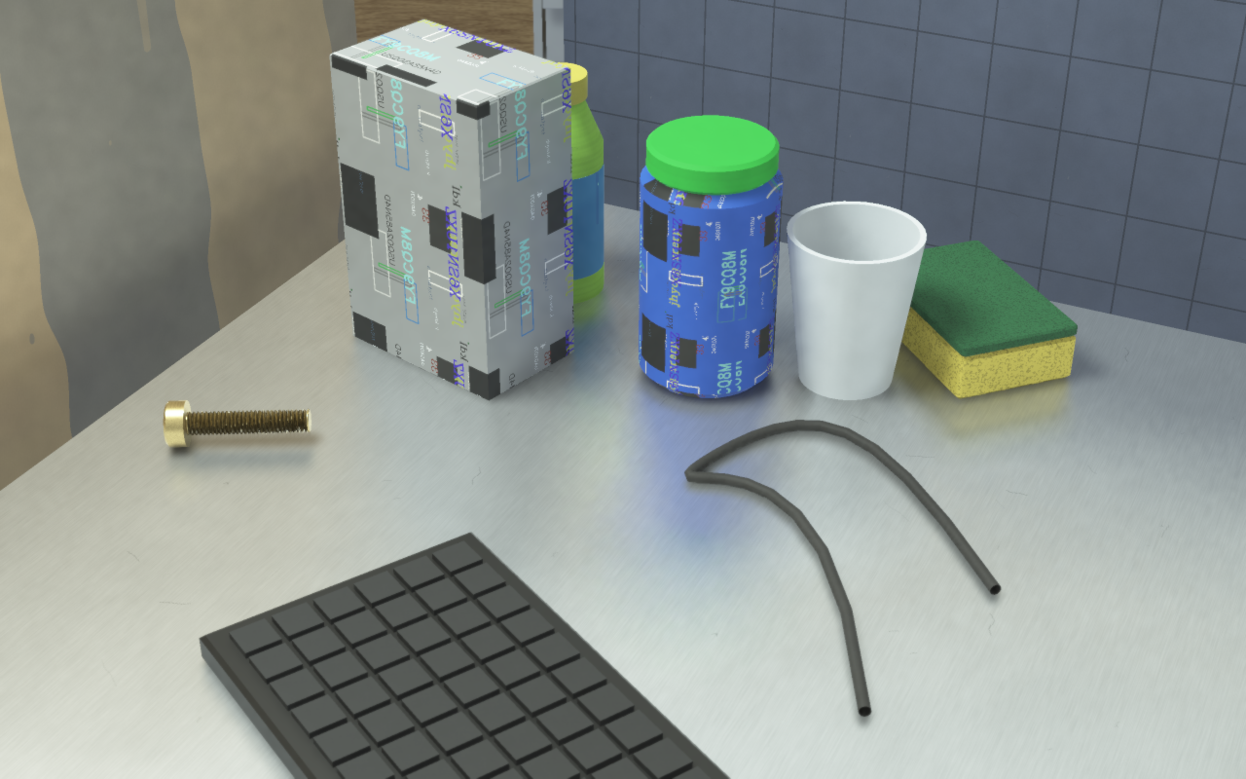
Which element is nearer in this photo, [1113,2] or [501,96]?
[501,96]

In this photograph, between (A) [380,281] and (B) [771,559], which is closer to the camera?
(B) [771,559]

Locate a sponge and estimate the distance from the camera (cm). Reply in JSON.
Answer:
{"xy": [984, 323], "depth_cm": 93.6}

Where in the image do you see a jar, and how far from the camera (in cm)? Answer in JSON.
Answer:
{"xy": [709, 255], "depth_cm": 88.3}

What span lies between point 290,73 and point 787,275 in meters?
0.327

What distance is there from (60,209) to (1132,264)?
0.674 meters

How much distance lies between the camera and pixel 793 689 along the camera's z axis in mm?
742

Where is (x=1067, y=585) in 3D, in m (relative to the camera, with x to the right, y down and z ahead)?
(0.195, 0.086, 0.801)

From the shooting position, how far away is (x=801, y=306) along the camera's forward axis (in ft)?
2.998

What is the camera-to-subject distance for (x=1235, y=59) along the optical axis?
3.624ft

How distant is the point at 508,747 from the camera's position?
2.257ft

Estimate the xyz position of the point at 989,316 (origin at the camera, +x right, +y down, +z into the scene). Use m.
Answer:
(0.189, -0.037, 0.942)

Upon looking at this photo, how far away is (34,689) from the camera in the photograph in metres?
0.740

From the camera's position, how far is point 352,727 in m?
0.697

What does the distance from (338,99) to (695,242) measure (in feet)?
0.636

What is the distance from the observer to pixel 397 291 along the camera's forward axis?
0.942 m

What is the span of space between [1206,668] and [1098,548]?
0.087 meters

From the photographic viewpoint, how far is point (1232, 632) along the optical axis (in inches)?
30.48
